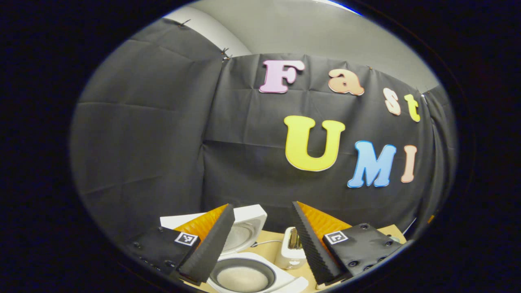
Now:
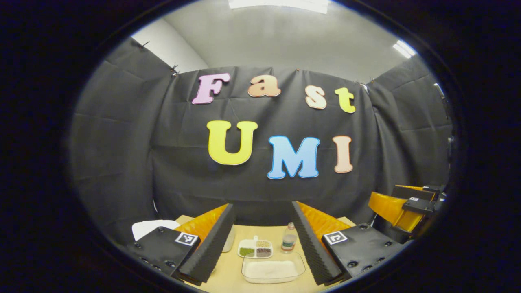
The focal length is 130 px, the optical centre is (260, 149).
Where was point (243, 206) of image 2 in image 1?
hidden
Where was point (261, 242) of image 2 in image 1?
hidden
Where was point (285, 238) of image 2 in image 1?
hidden
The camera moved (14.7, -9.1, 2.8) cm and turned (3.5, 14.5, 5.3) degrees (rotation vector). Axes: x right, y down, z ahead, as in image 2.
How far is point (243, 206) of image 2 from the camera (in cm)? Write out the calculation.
Match in image 1: hidden, so can't triangulate
Estimated depth ≈ 68.0 cm
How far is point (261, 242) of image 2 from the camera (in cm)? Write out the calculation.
Match in image 1: hidden, so can't triangulate
Estimated depth ≈ 49.8 cm
